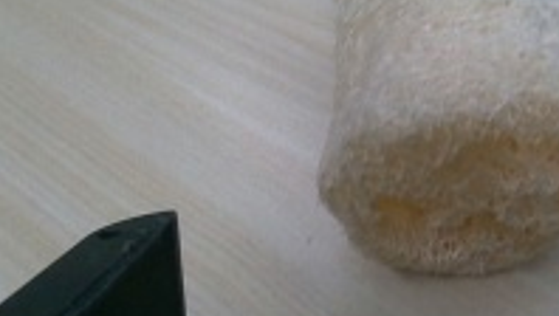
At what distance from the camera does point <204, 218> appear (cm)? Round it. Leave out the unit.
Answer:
16
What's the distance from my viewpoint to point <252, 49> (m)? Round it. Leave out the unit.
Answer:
0.18
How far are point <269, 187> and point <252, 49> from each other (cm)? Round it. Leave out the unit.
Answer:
5
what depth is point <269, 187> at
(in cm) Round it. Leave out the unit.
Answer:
16
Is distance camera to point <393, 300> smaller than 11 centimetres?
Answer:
no
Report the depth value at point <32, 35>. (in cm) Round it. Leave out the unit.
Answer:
20
